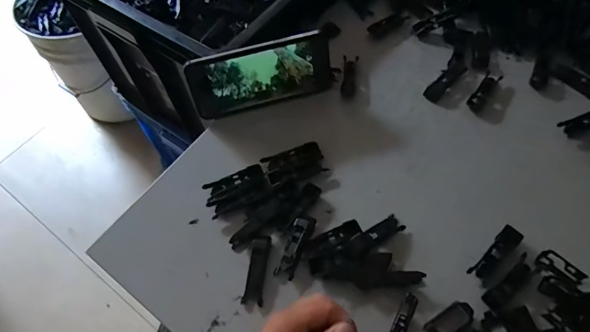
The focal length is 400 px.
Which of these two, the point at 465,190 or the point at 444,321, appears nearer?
the point at 444,321

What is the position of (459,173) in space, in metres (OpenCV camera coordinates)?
(0.183, 0.008, 0.448)

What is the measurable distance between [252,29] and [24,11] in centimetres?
82.9

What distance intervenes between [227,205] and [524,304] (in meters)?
0.300

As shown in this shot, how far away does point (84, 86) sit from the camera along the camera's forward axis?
1.094 metres

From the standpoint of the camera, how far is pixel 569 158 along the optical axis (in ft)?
1.445

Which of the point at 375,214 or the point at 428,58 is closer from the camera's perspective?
the point at 375,214

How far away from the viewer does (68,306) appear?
3.064 ft

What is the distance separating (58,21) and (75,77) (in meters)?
0.175

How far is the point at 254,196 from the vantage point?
17.10 inches

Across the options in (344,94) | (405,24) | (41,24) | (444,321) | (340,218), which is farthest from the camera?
(41,24)

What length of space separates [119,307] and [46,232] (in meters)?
0.253

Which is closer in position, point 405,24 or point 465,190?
point 465,190

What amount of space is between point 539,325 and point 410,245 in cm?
12.7

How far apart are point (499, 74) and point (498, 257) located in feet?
0.794

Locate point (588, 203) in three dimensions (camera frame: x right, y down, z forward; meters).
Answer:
(0.299, 0.038, 0.414)

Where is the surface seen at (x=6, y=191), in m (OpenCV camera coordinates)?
(-0.865, 0.075, 1.190)

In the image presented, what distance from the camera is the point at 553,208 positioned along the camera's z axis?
1.355ft

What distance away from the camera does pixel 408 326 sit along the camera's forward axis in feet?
1.203

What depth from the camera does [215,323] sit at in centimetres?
38.0

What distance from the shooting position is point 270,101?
19.70 inches

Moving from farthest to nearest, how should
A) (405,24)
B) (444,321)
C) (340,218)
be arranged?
(405,24) > (340,218) > (444,321)

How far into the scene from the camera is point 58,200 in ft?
3.730
